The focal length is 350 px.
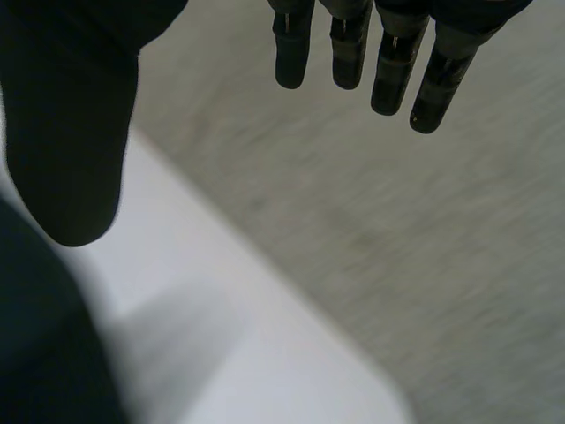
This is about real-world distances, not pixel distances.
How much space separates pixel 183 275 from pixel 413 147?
0.412 metres

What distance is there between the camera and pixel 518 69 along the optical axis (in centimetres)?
52.5

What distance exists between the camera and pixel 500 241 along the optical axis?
560 mm

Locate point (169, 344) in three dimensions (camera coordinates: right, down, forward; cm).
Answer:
(-11.0, 13.5, 34.5)

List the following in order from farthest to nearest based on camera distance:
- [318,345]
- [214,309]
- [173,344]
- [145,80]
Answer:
[145,80] > [318,345] > [214,309] > [173,344]

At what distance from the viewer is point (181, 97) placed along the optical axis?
0.652 m

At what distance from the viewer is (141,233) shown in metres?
0.465

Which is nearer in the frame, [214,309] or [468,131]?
[214,309]

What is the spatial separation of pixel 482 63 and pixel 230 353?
556 millimetres

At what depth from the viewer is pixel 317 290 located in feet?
2.099

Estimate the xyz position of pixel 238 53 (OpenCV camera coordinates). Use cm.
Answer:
(-7.2, -27.7, 61.8)

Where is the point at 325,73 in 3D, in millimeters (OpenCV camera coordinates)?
(78, -230, 589)

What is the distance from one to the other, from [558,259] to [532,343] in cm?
14.6

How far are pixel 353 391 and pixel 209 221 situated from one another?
0.360 meters

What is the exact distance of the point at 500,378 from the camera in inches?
23.09

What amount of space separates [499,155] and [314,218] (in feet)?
1.024

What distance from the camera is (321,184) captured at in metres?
0.614

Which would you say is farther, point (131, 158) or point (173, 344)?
point (131, 158)

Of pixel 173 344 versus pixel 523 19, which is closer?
pixel 173 344

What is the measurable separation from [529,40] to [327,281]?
495 mm

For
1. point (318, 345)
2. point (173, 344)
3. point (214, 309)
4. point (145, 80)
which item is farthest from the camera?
point (145, 80)

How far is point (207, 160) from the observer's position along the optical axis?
65.5cm

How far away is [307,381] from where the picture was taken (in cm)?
45.1
